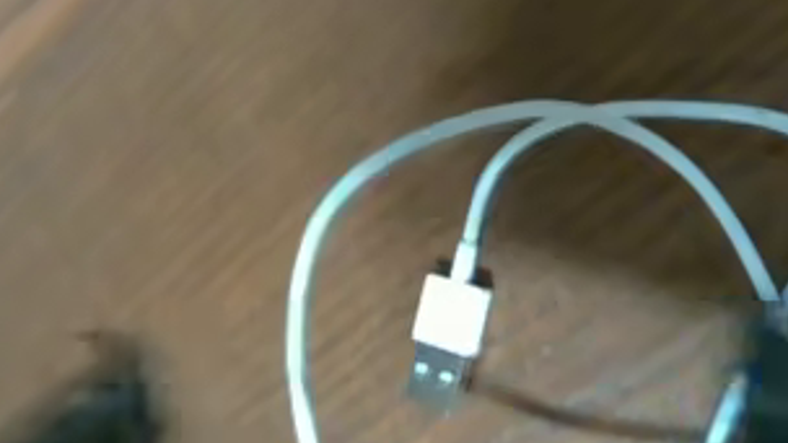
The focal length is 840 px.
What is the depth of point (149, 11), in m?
0.230
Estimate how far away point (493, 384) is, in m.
0.170
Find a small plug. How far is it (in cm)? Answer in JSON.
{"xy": [449, 322], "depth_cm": 17.6}
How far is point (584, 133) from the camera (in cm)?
16.7
